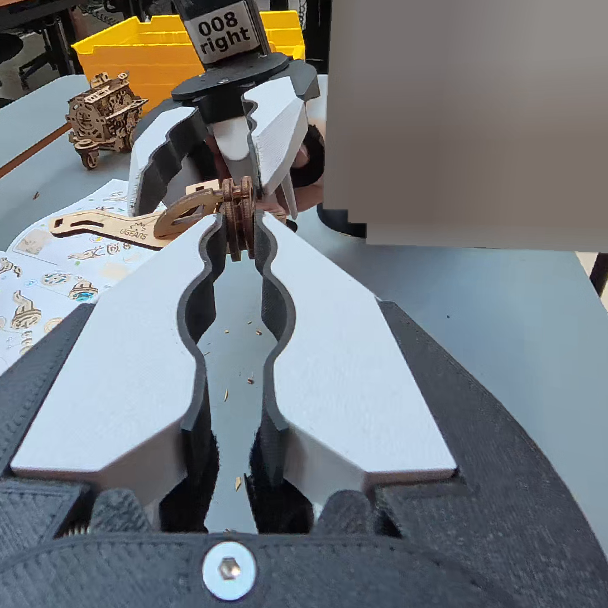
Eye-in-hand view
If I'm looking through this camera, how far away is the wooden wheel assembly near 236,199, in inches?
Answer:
6 in.
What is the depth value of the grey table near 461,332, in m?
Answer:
0.32 m.
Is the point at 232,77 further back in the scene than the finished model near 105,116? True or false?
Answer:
False.
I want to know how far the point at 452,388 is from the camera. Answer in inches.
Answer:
3 in.
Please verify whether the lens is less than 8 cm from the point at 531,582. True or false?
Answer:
True.
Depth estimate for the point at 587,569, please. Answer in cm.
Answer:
6 cm.
